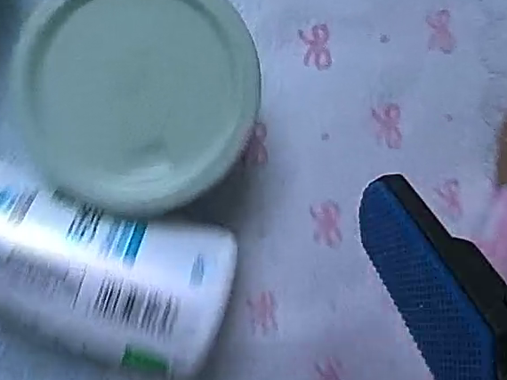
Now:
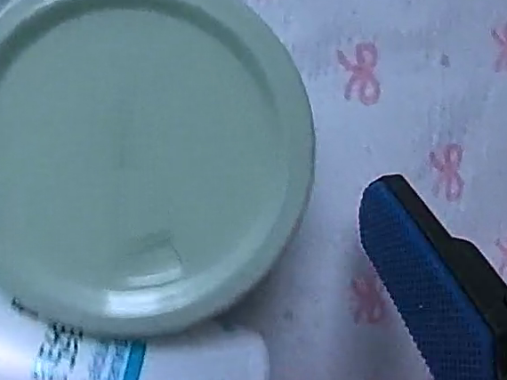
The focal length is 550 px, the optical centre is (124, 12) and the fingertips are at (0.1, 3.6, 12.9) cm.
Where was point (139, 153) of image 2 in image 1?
[143, 87]
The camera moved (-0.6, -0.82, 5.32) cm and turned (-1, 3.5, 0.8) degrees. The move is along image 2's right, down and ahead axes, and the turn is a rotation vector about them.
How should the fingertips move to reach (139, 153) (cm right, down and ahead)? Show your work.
Same point in image 1: (143, 87)
Lens distortion: small
Without the rotation = (143, 87) rotated by (1, -3.5, -0.8) degrees = (110, 77)
Parallax in y = 77 - 153 = -76 px
Pixels from centre = 77 - 12 = 65 px
Depth = (focal length × move down - pixels from centre × move ahead) / parallax = (550 × (-0.82) - 65 × 5.32) / (-76) = (-451 - 345.8) / (-76) = -796.8 / (-76) = 10.5 cm
Right of the camera = (x - centre x) × depth / focal length = (139 - 124) × 10.5 / 550 = 0.3 cm
Down from the camera = (y - centre y) × depth / focal length = (153 - 12) × 10.5 / 550 = 2.7 cm
From the fingertips = (right, down, depth) - fingertips = (0.3, 2.7, 10.5) - (0.1, 3.6, 12.9) = (0.2, -0.9, -2.4) cm
Would the fingertips close on that exact spot? maybe
